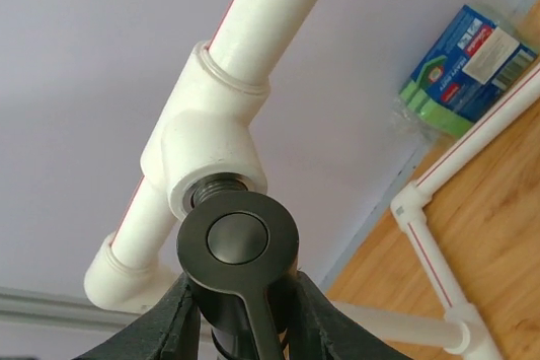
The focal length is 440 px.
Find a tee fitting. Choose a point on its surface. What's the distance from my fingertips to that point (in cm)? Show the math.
Where the fingertips would meet: at (248, 279), depth ≈ 14.9 cm
Tee fitting: at (204, 132), depth ≈ 15.8 cm
Forward = object depth − fingertip depth = 15.8 − 14.9 = 0.9 cm
Right of the fingertips ≈ -1.6 cm
Down from the fingertips ≈ -5.2 cm
Straight-line distance = √(forward² + right² + down²) = √(0.9² + (-1.6)² + (-5.2)²) = 5.5 cm
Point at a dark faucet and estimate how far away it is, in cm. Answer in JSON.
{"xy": [236, 239], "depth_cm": 12.0}
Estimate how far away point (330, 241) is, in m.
0.669
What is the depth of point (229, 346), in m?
0.134
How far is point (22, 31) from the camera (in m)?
0.410
